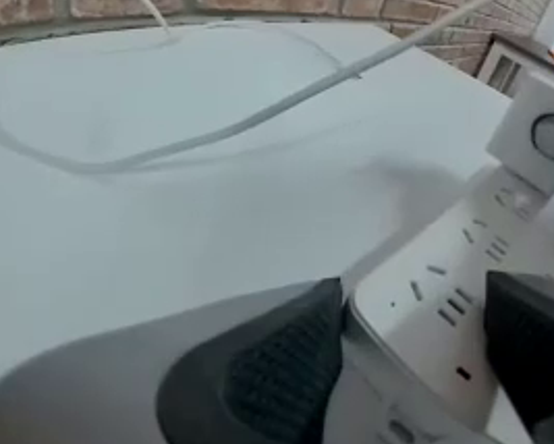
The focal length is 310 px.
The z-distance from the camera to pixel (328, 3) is 39.4 cm.
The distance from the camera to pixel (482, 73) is 109.0 cm.
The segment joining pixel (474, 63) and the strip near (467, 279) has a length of 135.9 cm.
